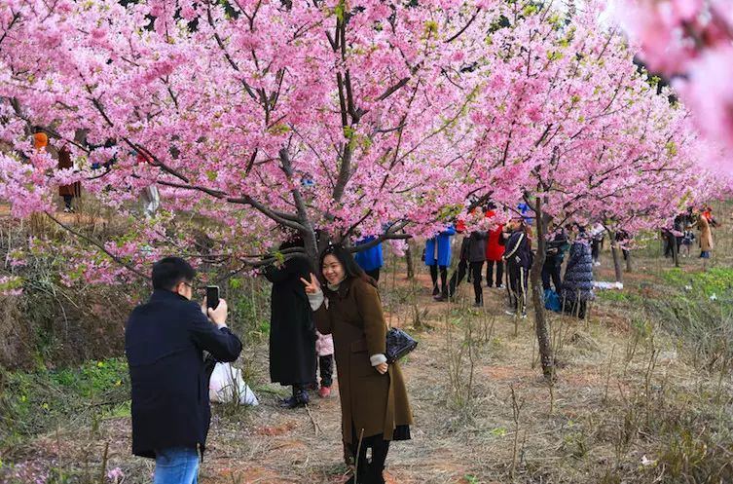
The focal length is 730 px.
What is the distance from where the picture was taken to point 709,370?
679 centimetres

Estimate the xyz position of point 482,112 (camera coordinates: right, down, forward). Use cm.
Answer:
(84, -94, 528)

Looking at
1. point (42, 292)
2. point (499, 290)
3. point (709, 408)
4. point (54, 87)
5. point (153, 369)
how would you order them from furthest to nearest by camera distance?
1. point (499, 290)
2. point (42, 292)
3. point (709, 408)
4. point (54, 87)
5. point (153, 369)

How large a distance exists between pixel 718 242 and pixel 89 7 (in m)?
21.0

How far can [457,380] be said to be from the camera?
20.1 ft

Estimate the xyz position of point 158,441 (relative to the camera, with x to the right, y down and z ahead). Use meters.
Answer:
(-0.95, 0.91, 3.32)

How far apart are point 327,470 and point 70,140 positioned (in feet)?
9.29

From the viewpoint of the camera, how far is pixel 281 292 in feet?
20.0

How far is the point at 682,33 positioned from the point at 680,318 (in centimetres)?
1042

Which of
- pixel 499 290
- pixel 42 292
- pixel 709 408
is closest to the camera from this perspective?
pixel 709 408

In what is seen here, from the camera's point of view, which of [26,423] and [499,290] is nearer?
[26,423]

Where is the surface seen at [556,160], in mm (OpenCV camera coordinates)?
(1881, -810, 7215)

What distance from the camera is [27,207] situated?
4.50m

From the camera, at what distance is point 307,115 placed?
481cm

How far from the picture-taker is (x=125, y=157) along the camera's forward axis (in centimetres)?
477

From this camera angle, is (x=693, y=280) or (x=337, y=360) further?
(x=693, y=280)

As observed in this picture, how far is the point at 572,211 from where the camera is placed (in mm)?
8016

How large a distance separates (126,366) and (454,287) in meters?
5.96

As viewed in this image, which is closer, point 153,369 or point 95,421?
point 153,369

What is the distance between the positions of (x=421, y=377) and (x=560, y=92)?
10.1 ft

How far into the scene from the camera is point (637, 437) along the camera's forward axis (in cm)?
500

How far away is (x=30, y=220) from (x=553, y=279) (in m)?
7.31

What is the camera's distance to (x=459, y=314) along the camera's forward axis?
10.7 m
